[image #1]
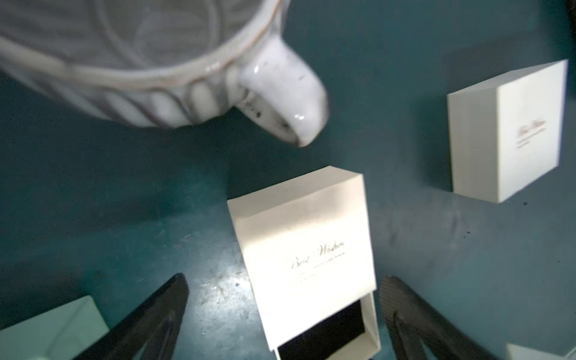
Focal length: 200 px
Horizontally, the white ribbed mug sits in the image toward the left.
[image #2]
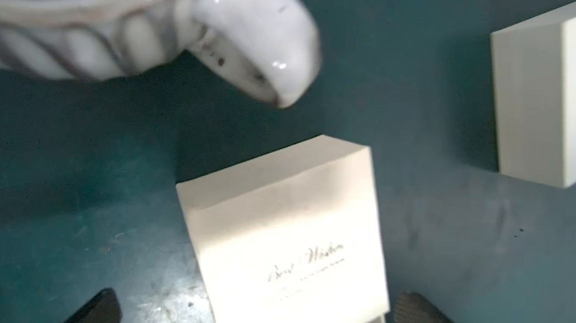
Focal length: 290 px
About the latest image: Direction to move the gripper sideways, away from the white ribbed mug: right.
